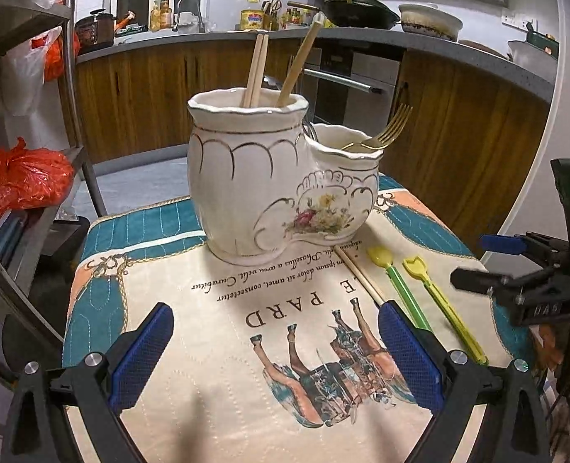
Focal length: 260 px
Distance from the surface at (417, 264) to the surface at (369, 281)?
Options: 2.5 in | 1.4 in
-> 2.5 in
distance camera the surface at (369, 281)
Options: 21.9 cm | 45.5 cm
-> 21.9 cm
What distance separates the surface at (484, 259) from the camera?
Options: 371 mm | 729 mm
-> 371 mm
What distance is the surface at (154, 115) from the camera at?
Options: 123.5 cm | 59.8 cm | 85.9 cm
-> 123.5 cm
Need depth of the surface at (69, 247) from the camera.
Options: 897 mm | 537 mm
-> 537 mm
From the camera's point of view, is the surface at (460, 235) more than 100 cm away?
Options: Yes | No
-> No
